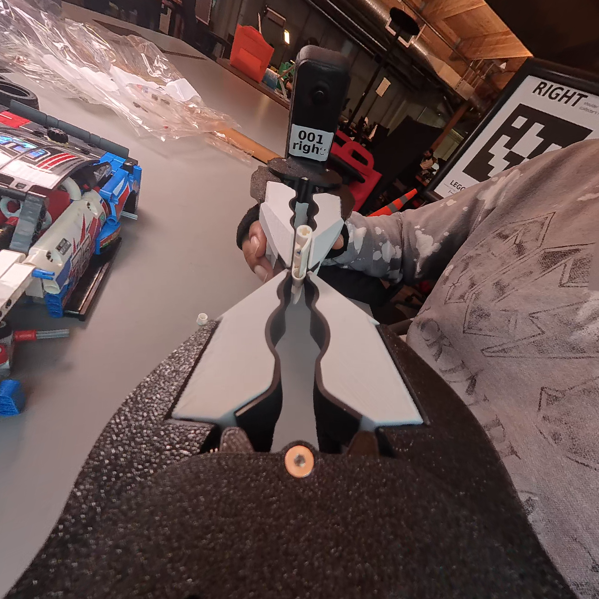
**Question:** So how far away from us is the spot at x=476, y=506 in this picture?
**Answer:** 0.05 m

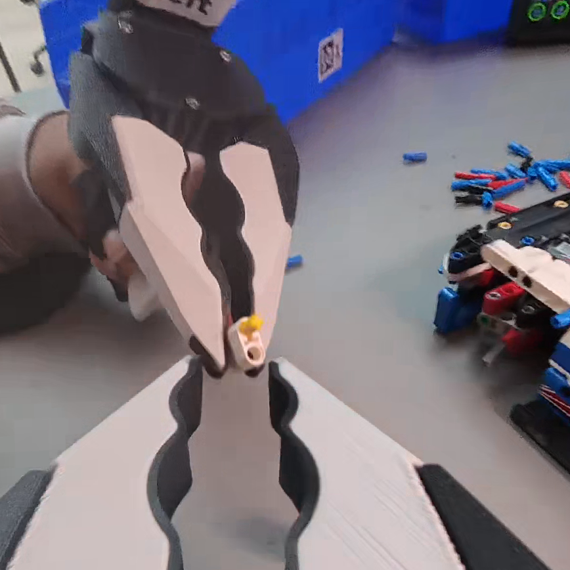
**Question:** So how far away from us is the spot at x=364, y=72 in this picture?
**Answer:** 0.58 m

